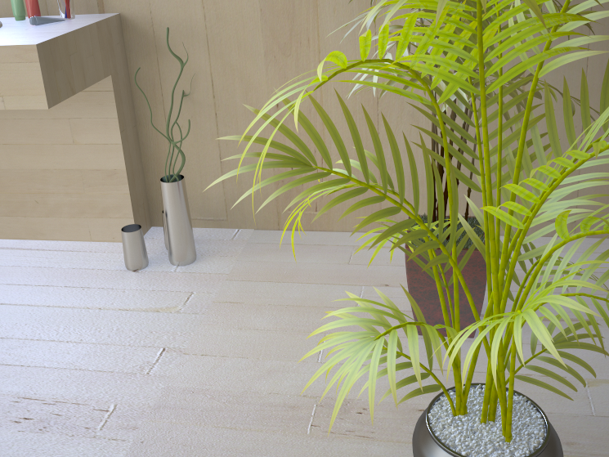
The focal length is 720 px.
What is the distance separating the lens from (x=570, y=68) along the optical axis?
84.5 inches

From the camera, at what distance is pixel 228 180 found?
8.24 ft

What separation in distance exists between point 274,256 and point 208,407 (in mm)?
755

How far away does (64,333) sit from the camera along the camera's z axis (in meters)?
2.03

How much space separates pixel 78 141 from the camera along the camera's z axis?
2.40 meters

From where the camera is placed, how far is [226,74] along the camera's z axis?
235cm

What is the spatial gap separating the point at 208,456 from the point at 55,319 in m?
0.78

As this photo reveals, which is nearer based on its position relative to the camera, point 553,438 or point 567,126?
point 567,126

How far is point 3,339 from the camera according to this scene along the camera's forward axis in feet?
6.62

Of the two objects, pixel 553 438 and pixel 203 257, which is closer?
pixel 553 438

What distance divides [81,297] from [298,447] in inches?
37.4

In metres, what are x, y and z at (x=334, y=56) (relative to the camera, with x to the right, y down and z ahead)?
(0.03, -0.19, 0.81)

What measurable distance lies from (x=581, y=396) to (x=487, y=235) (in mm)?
641

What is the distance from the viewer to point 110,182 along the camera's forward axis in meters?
2.45

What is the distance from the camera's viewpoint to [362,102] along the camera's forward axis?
2307 mm

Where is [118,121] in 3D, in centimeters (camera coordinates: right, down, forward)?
(-61, -35, 235)

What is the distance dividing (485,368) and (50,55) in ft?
4.56

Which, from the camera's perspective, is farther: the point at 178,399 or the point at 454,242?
the point at 178,399

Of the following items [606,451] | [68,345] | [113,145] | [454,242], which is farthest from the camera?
[113,145]

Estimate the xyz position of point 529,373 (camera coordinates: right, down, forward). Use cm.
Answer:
(53, 34, 175)

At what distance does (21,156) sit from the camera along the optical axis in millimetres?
2469

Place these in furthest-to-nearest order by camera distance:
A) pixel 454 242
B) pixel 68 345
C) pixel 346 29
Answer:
pixel 346 29, pixel 68 345, pixel 454 242

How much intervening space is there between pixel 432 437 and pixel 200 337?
86cm
